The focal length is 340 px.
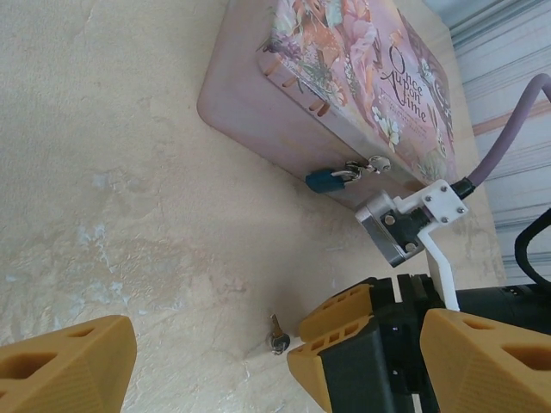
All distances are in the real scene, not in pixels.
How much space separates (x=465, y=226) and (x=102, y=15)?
571mm

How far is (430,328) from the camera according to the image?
8.9cm

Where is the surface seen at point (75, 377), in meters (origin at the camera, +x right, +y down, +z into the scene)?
(-0.041, 0.036, 0.069)

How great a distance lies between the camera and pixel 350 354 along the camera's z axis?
18.2 cm

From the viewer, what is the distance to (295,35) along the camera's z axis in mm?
198

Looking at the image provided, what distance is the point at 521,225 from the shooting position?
0.688 metres

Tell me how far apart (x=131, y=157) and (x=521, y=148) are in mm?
790

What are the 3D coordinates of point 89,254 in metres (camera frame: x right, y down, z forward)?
(-0.098, 0.027, 0.179)

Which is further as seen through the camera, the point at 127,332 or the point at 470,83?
the point at 470,83

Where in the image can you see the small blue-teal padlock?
[326, 180]

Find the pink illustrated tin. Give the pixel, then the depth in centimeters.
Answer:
(344, 77), 22.7 centimeters

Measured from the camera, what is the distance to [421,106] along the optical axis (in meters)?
0.310

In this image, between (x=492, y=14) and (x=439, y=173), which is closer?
(x=439, y=173)

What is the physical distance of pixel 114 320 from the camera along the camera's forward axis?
0.282ft

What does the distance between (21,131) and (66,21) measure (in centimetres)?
7.6

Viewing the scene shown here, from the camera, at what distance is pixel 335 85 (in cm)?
21.6

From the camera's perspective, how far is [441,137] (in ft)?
1.068

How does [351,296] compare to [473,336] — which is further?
[351,296]

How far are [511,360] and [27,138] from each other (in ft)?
0.697
